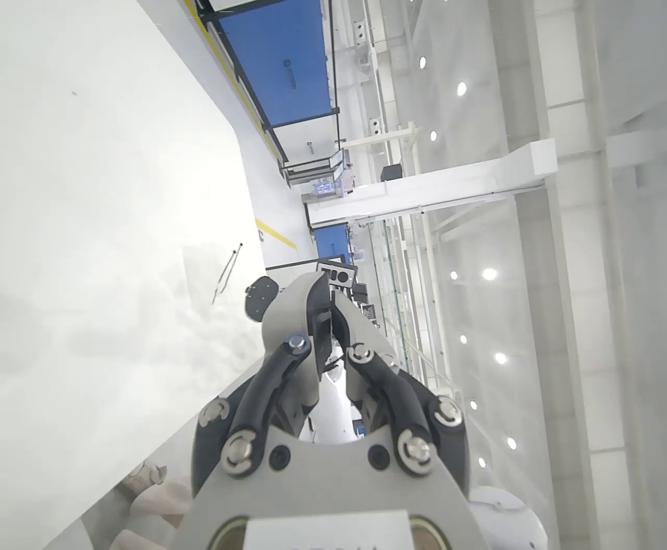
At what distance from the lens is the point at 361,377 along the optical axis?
0.282ft

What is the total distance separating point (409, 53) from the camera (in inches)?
149.43

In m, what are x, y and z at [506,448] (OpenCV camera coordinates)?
(2.594, 2.294, 3.382)

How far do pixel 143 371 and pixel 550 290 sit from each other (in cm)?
338.3

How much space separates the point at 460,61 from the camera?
2.876m

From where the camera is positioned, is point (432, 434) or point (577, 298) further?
point (577, 298)

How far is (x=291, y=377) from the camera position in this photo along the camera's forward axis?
3.40 inches

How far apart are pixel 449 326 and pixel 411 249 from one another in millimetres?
1570

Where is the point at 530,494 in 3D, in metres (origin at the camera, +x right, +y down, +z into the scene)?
(2.716, 2.739, 3.012)

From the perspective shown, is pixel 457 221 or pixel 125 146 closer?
pixel 125 146

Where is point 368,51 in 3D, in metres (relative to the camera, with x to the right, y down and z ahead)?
(0.631, -3.678, 3.597)

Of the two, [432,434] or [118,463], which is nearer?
[432,434]

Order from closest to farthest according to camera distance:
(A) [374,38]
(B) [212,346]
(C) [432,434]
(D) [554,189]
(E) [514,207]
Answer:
(C) [432,434]
(B) [212,346]
(D) [554,189]
(E) [514,207]
(A) [374,38]

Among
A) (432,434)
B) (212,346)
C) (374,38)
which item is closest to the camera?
(432,434)

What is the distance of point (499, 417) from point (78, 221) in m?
4.661

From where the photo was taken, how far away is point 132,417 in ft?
0.732

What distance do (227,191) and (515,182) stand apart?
2.741 metres

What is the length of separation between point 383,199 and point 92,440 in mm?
3077

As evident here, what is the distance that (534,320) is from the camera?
2.699 meters

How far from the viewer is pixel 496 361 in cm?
335.8

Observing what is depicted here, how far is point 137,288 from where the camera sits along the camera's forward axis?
255 mm

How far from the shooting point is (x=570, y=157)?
1.998 m

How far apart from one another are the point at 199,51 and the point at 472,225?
349.1 cm
